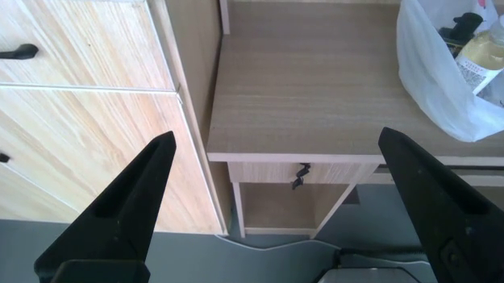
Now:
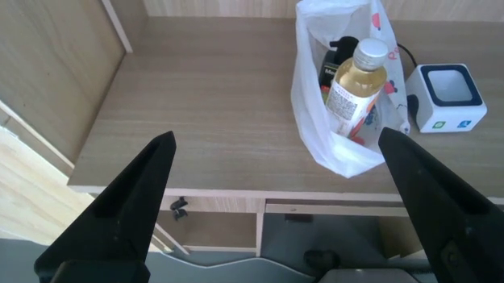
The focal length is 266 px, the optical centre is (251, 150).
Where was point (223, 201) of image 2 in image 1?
[335, 170]
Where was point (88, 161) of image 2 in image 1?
[219, 131]
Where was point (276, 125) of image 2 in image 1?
[386, 99]
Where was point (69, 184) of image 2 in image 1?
[207, 151]
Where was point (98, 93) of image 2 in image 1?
[211, 71]
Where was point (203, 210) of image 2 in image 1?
[309, 180]
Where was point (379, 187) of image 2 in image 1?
[496, 152]
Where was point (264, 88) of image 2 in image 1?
[363, 66]
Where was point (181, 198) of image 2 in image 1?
[307, 165]
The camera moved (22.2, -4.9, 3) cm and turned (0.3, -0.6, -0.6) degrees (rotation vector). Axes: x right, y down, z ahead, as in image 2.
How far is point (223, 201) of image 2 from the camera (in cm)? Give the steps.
Same point in image 1: (335, 170)
Lens distortion: small
Corrected for the turn = (335, 170) rotated by (-0.3, 0.6, 0.6) degrees = (338, 172)
Shift in x = 338 - 223 = 115 px
Pixels from centre = 338 - 251 = 87 px
Depth = (focal length * move right - pixels from centre * move ahead) / shift = (266 * 22.2 - 87 * 3) / 115 = (5905.2 - 261) / 115 = 5644.2 / 115 = 49.1 cm
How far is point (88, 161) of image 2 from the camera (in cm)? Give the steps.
Same point in image 1: (219, 131)
Lens distortion: small
Corrected for the turn = (219, 131) rotated by (-0.3, 0.6, 0.6) degrees = (222, 132)
Shift in x = 222 - 88 = 134 px
Pixels from centre = 222 - 251 = -29 px
Depth = (focal length * move right - pixels from centre * move ahead) / shift = (266 * 22.2 - (-29) * 3) / 134 = (5905.2 - (-87)) / 134 = 5992.2 / 134 = 44.7 cm
